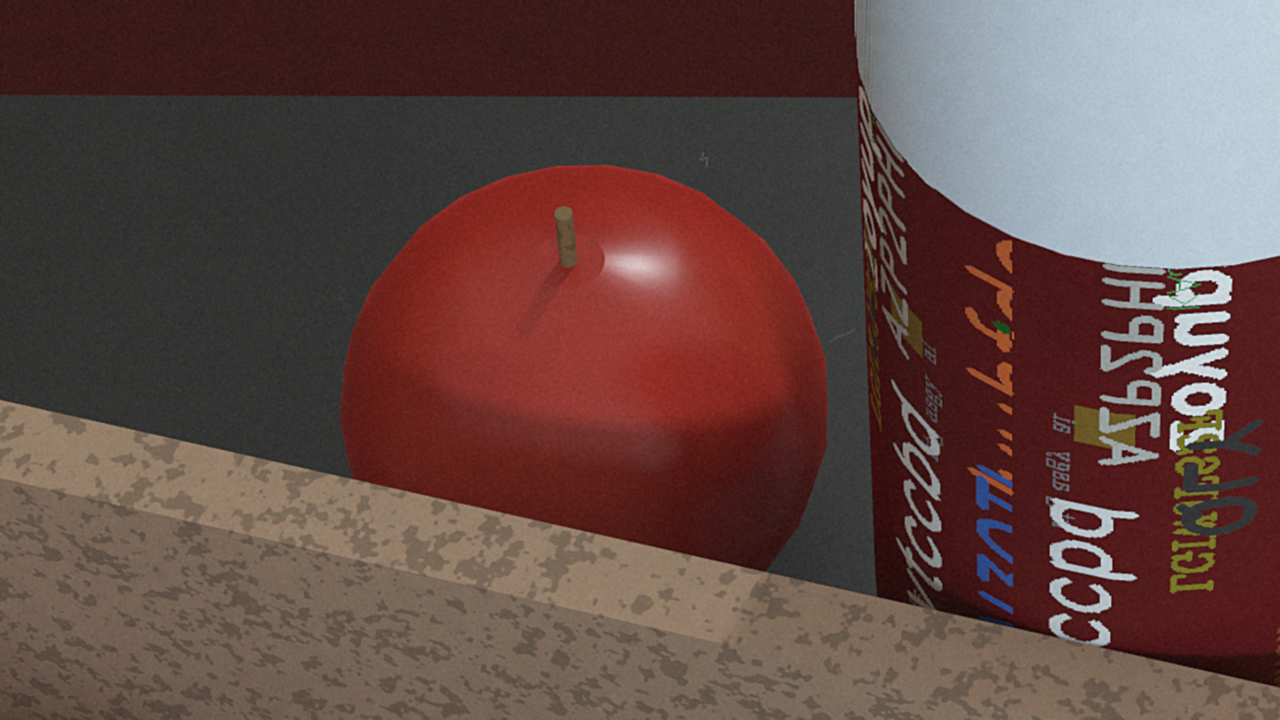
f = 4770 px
The distance between the lens and point (555, 552) is 62.7 centimeters.
Along the camera's viewing axis, point (663, 370) is 66.4 centimeters out.
Point (1121, 501) has a depth from the camera of 58.9 centimeters.
